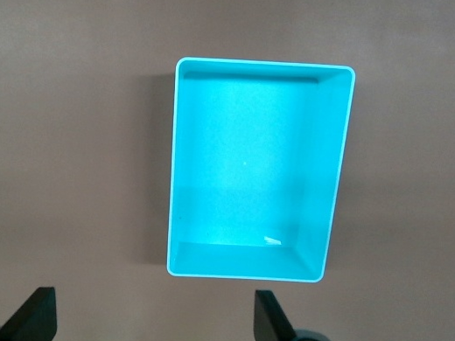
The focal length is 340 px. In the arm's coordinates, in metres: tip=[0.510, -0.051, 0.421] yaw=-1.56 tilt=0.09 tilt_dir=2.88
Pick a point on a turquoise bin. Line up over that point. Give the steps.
Turquoise bin: at (261, 127)
Spot straight below the gripper: (177, 158)
Gap right in the image ≈ 0.141 m
Gap up in the image ≈ 0.050 m
Image right, in the arm's axes = (cos(yaw), sin(yaw)) = (cos(-1.56), sin(-1.56)) = (0.011, -1.000)
Image up, in the arm's axes = (-sin(yaw), cos(yaw)) = (1.000, 0.011)
Move = gap right * image right + gap up * image up = 0.141 * (0.011, -1.000) + 0.050 * (1.000, 0.011) = (0.052, -0.140) m
Target = tip + move = (0.510, -0.051) + (0.052, -0.140) = (0.562, -0.191) m
Length of the move = sqrt(0.052^2 + (-0.140)^2) = 0.149 m
Already lined up (within 0.02 m)? 0.149 >= 0.02, so no
